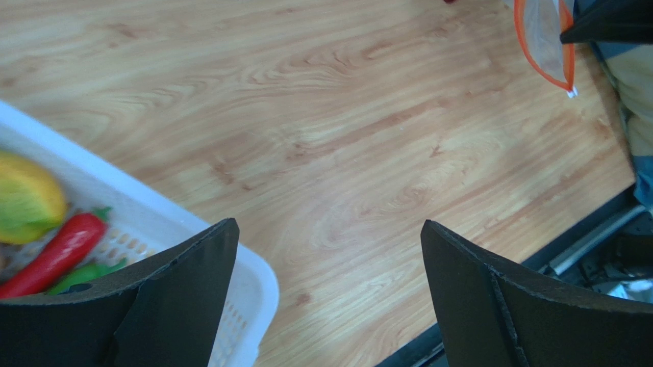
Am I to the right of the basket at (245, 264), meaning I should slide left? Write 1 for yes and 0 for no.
1
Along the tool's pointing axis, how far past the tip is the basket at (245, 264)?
The basket at (245, 264) is 39 mm ahead.
